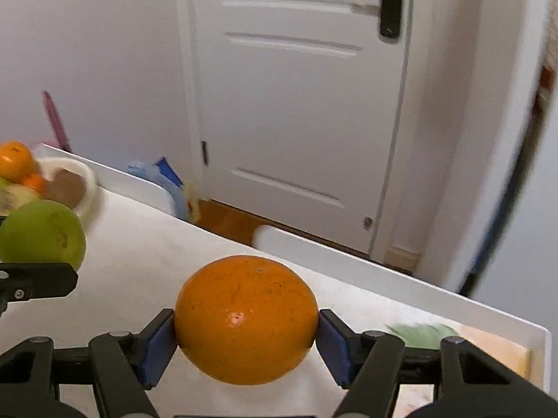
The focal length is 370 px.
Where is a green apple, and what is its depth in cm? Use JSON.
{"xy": [42, 231], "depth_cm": 17.2}
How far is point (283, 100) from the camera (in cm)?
123.1
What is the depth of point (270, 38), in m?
1.12
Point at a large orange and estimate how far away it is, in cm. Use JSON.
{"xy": [245, 318], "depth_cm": 11.6}
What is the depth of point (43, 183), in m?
0.43
